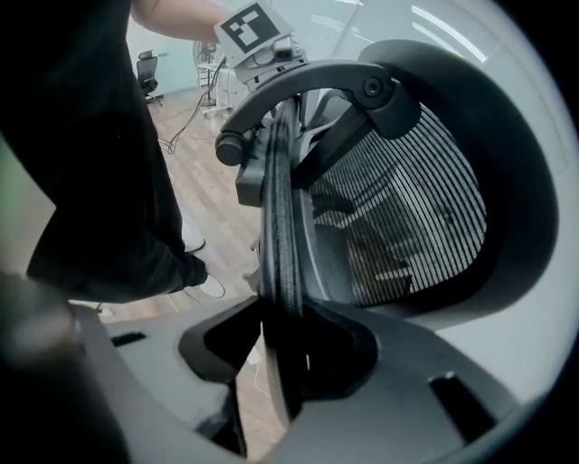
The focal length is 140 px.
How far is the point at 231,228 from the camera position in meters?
1.062

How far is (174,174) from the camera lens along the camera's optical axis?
1.047 m

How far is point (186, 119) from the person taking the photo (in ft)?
4.429

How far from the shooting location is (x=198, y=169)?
1146 mm

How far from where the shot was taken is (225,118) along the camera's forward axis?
1552 millimetres

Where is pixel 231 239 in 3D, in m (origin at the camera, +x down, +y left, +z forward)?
(0.075, 0.446, 1.032)

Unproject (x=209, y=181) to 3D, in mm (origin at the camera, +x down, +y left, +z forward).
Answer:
(-456, 734, 1141)

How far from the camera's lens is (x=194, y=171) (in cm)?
112.3

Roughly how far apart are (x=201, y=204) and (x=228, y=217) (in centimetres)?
27.4

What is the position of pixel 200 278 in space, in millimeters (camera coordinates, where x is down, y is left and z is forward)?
(300, 539, 734)

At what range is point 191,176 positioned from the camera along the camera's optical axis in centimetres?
110.0

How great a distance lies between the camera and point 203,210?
3.389 ft

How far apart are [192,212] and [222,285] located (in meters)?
0.640

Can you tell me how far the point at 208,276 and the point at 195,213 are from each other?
534 millimetres

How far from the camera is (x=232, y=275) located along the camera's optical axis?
0.946 metres

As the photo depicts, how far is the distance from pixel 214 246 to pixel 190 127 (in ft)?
5.511
